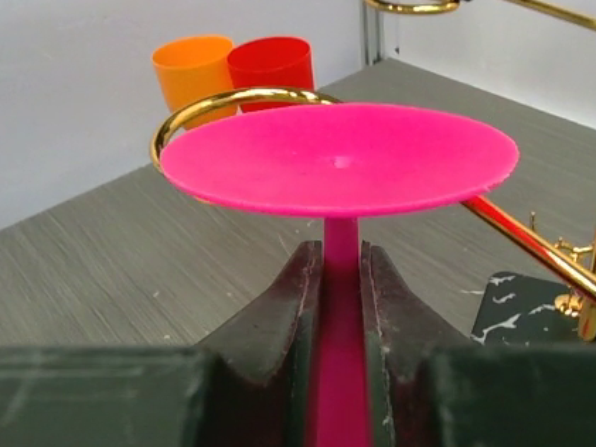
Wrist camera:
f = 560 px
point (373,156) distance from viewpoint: 13 cm
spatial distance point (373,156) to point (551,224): 48 cm
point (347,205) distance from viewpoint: 9 cm
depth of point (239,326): 9 cm
